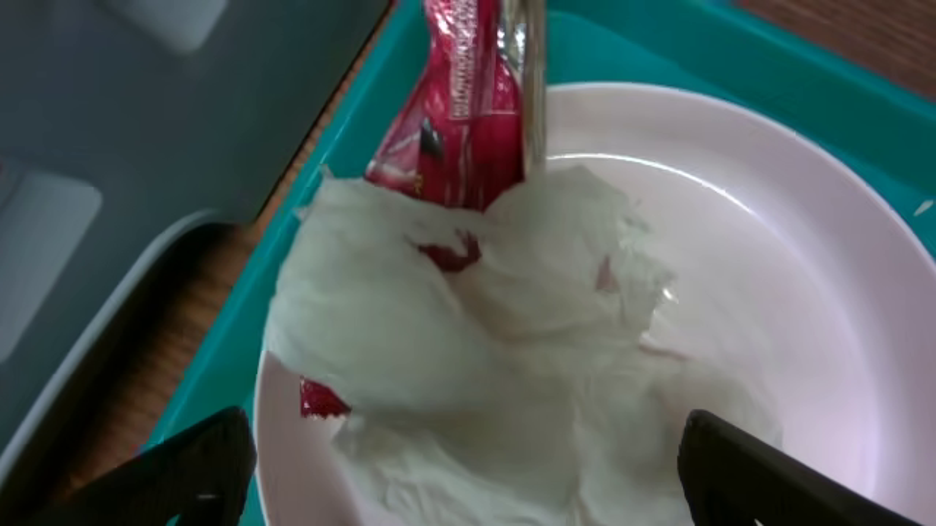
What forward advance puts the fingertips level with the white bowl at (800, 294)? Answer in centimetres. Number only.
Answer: 4.3
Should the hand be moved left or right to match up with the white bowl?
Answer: right
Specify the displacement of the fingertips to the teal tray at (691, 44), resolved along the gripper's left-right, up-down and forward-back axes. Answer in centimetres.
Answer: right: 6.6, up: 7.1, forward: 8.1
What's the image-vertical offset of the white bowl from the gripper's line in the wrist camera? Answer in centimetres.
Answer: up: 0.9
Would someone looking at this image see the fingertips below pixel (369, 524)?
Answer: no
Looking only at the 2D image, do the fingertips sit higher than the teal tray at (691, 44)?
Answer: no
